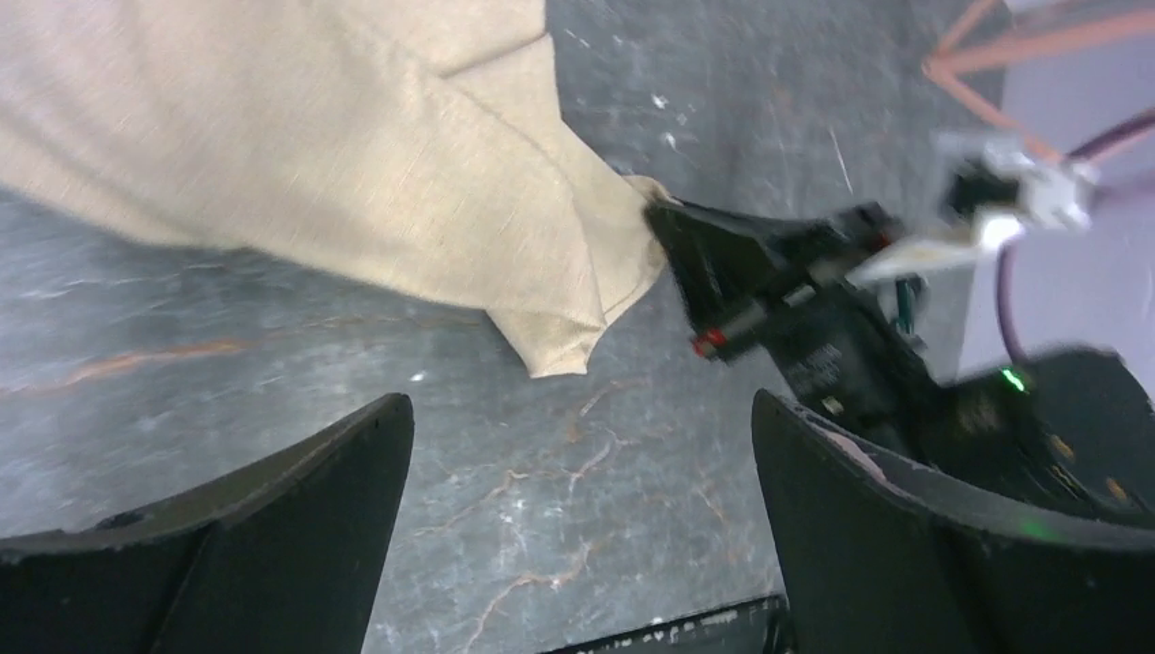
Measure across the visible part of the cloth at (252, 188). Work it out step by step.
Actual size: about 29.0 cm
Edge pixels: (15, 188), (659, 188)
Size in pixels = 659 - 15 = 644 px
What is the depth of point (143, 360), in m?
0.22
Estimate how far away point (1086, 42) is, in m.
0.46
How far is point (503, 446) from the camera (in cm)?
32.3
